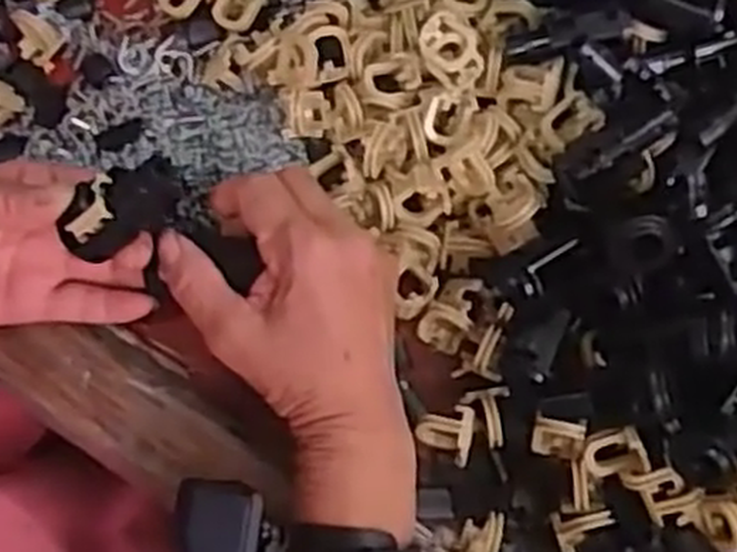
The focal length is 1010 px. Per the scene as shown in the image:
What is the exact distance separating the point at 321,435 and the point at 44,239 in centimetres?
14.9

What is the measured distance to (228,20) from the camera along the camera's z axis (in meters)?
0.488

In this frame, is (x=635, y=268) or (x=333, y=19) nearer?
(x=635, y=268)

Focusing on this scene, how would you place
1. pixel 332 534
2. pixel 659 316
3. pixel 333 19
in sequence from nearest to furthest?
pixel 332 534 → pixel 659 316 → pixel 333 19

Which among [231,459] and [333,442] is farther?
[231,459]

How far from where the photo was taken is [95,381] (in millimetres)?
432

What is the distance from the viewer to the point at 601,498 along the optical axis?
1.409 ft

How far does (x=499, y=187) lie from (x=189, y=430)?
0.172m

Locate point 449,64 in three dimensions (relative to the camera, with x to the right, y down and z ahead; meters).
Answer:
(0.037, -0.096, 0.459)

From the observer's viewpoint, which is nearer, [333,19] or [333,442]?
[333,442]

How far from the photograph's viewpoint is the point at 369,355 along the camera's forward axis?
0.391 metres

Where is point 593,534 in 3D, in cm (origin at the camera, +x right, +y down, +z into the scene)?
(9.4, 10.8, 42.8)

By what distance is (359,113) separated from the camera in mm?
461

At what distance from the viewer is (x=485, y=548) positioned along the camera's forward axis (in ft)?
1.405

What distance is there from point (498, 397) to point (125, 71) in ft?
0.770

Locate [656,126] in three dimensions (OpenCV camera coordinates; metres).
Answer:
(0.118, -0.061, 0.420)

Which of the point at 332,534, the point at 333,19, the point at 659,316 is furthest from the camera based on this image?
the point at 333,19

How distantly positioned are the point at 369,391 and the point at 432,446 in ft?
0.233

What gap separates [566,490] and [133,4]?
0.310 metres

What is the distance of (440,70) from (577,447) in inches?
6.97

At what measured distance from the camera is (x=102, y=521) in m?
0.519

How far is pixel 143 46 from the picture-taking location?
1.608 feet

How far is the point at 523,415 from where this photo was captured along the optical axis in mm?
442
